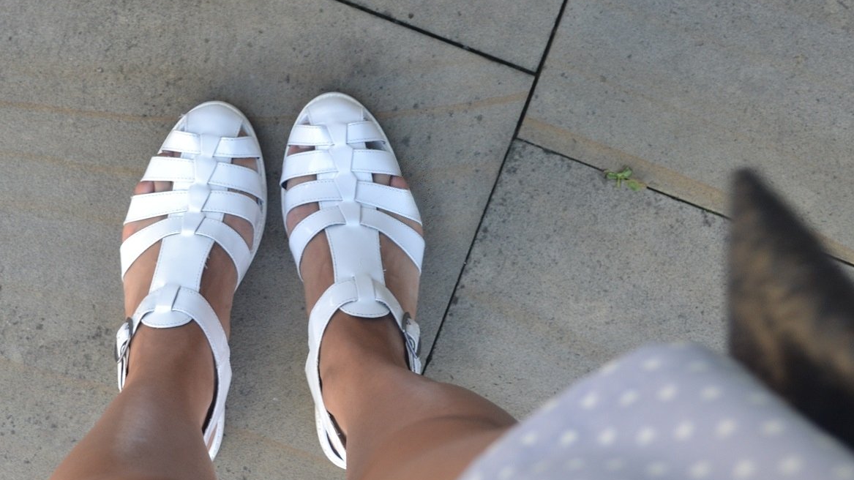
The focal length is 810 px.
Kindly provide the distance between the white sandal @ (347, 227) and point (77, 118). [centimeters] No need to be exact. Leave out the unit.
19
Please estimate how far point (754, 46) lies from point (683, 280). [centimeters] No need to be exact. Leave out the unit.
15
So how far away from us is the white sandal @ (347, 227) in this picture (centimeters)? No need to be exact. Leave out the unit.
54
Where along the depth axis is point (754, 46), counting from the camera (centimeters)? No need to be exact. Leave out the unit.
51
